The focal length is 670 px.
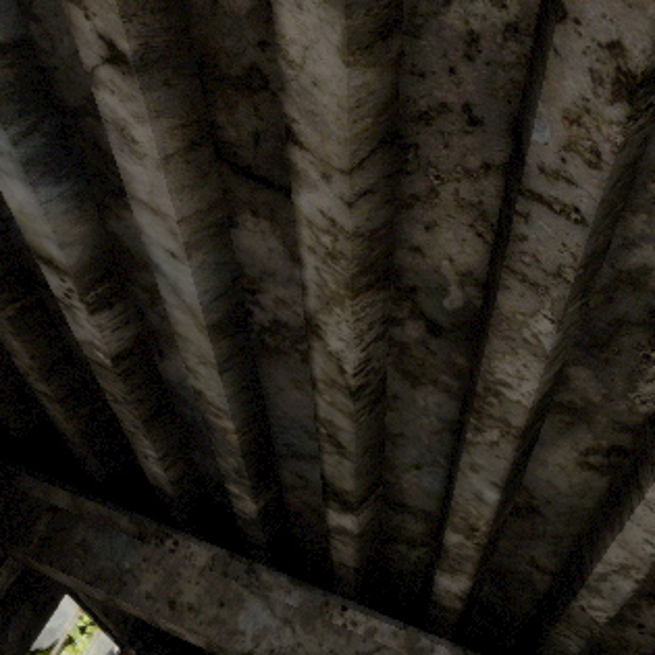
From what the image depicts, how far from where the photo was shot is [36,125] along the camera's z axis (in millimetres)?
1986

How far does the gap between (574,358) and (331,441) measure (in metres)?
0.91

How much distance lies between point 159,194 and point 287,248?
411mm

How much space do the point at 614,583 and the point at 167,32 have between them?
2.22 m

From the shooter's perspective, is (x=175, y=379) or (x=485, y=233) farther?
(x=175, y=379)

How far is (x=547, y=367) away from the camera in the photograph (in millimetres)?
1759

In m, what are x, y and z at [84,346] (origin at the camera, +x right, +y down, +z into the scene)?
(-0.99, 0.09, 2.65)

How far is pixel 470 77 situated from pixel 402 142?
22cm

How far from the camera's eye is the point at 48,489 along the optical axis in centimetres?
355

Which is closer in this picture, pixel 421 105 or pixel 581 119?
pixel 581 119

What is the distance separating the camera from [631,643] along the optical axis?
293 cm

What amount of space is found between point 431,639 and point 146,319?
1.90 m

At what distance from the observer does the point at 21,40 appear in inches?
73.1

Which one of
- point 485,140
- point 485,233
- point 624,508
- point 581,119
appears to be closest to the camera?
point 581,119

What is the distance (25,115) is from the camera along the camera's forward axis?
195 centimetres

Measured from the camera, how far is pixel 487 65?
1446 mm

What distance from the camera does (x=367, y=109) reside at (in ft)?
4.90

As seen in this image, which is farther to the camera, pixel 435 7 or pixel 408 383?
pixel 408 383

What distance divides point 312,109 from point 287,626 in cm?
250

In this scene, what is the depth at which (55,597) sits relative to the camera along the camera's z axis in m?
4.61

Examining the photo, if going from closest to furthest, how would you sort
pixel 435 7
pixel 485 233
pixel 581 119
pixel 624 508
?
pixel 581 119, pixel 435 7, pixel 485 233, pixel 624 508

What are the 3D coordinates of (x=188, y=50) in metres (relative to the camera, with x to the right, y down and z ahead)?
(-0.34, -0.65, 1.68)

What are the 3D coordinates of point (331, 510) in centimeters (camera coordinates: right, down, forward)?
(2, 80, 281)
